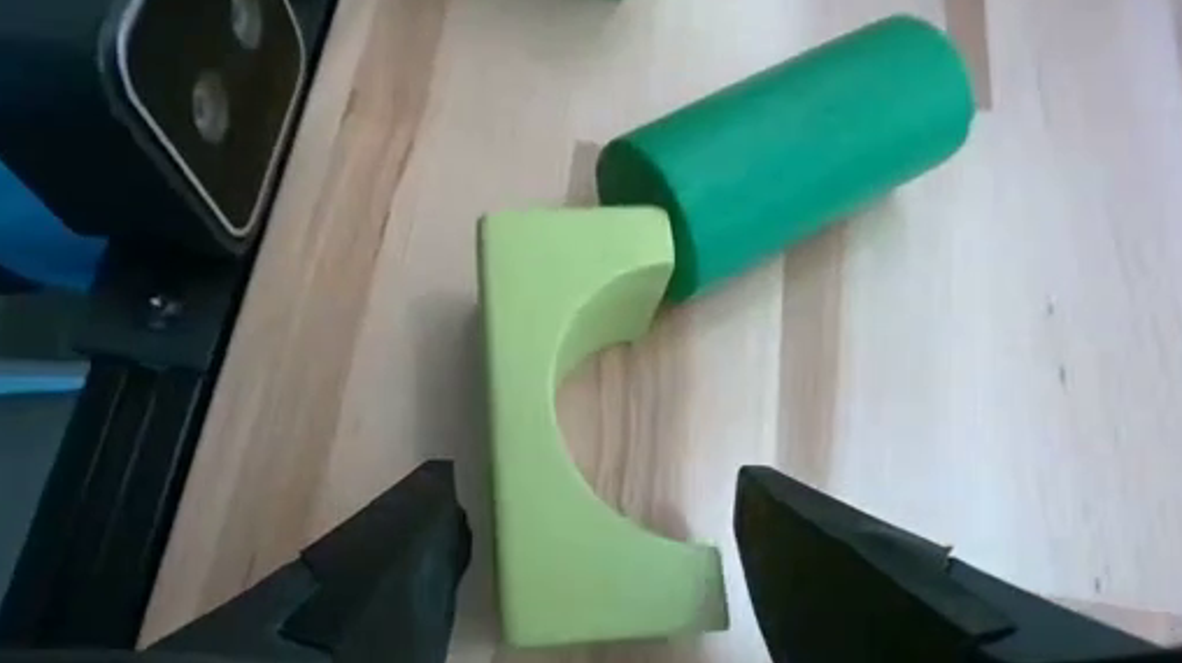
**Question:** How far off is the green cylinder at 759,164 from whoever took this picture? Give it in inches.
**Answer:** Looks like 4.7in.

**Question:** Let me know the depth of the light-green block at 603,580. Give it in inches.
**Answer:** The light-green block at 603,580 sits about 3.8in away.

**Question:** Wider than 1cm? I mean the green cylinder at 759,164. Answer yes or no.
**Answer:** Yes.

